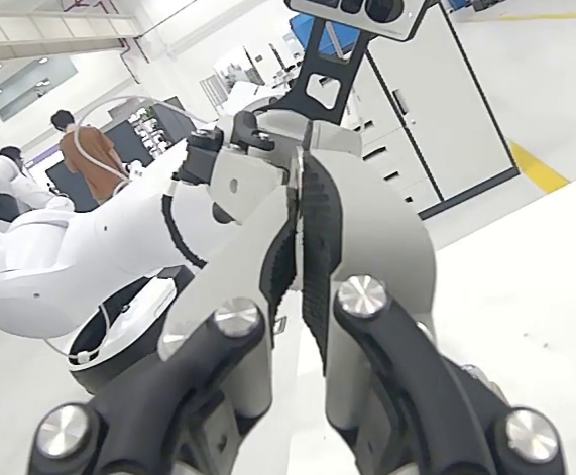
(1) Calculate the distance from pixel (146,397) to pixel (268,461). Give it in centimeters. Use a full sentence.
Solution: The 3D distance between pixel (146,397) and pixel (268,461) comes to 164.1 cm.
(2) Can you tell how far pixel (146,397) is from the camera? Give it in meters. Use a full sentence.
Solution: Measured from the camera, pixel (146,397) is 0.074 m away.
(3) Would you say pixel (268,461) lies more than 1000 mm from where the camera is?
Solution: Yes
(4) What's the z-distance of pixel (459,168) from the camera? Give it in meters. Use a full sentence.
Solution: The camera sees pixel (459,168) at a depth of 2.229 m.
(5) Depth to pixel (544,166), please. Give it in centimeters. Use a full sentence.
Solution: Measured from the camera, pixel (544,166) is 219.1 cm away.
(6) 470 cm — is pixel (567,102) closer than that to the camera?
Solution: Yes
